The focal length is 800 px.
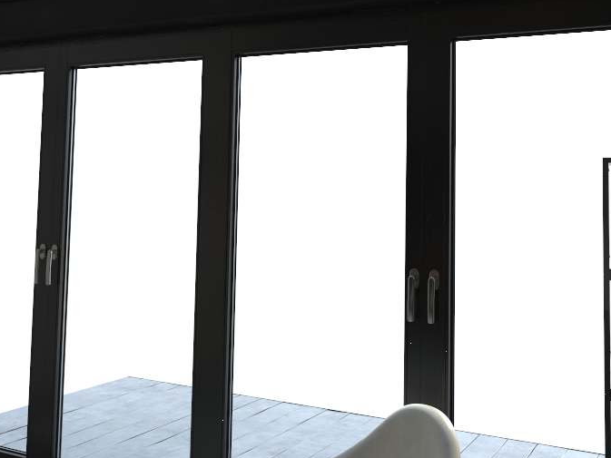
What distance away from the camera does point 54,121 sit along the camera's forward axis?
411 cm

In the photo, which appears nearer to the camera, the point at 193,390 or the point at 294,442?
the point at 193,390

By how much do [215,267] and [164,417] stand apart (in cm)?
256

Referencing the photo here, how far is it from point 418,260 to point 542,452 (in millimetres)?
2735

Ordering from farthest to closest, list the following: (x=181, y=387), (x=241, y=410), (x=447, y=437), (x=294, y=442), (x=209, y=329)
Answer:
(x=181, y=387)
(x=241, y=410)
(x=294, y=442)
(x=209, y=329)
(x=447, y=437)

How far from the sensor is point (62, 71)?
4.08m

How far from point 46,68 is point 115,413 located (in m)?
2.83

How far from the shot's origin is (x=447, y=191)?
3197 mm

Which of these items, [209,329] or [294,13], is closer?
[294,13]

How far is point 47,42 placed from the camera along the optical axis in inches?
163

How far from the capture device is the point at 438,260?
322cm

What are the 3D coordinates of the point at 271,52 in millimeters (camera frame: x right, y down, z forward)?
(-150, -794, 3546)

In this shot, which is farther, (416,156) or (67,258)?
(67,258)

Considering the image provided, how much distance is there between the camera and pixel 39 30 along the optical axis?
4.09m

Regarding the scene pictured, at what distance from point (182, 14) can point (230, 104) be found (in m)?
0.50

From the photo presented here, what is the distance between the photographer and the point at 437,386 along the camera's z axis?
128 inches

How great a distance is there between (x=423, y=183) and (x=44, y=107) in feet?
6.89

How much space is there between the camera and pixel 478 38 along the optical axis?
124 inches

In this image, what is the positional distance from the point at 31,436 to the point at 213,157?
1.78 m

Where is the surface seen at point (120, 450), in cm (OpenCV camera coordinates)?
(-115, 136, 512)

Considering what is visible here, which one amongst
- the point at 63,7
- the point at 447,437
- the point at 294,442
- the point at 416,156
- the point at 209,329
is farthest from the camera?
the point at 294,442

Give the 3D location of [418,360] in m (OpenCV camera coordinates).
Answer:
(0.44, 0.51, 3.27)

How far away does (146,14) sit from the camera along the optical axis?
378 centimetres
